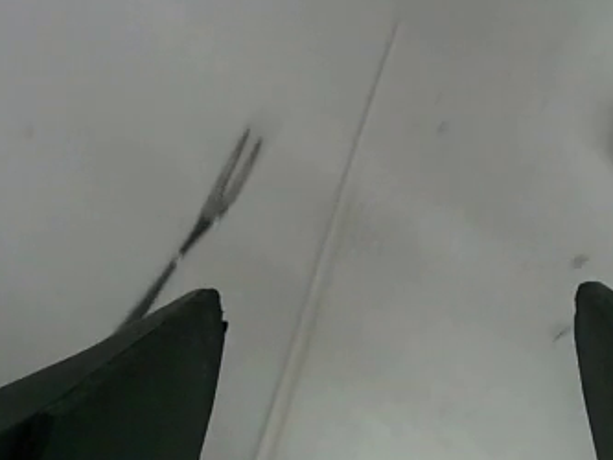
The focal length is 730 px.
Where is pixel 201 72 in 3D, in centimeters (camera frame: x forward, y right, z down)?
(28.4, -3.9, -6.0)

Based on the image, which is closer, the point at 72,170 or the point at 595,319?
the point at 595,319

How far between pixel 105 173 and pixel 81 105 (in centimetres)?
2.8

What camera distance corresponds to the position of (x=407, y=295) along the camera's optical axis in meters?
0.271

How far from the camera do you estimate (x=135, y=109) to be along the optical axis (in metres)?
0.292

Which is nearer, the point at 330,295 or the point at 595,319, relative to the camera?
the point at 595,319

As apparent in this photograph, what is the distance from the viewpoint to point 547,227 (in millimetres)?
256

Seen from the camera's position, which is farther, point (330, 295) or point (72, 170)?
point (72, 170)

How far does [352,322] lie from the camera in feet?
0.907

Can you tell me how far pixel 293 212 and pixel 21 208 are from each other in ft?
0.362

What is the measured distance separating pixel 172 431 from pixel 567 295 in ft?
0.576

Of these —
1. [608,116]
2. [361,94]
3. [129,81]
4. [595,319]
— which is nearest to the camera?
[595,319]

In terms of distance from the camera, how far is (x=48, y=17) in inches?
11.72

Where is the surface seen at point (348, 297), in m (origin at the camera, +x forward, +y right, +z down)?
(0.276, 0.016, 0.025)

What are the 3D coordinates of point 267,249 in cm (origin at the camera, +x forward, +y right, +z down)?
(28.3, -1.4, 0.7)

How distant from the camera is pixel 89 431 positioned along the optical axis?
0.096m

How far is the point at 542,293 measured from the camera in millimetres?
258

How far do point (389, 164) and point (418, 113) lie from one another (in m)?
0.022

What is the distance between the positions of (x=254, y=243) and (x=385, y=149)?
0.061 metres

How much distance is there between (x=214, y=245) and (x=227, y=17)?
0.087 meters

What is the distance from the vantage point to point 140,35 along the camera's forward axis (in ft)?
0.948

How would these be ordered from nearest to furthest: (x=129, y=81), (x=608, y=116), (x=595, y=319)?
(x=595, y=319) < (x=608, y=116) < (x=129, y=81)

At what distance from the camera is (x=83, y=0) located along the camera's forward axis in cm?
29.4
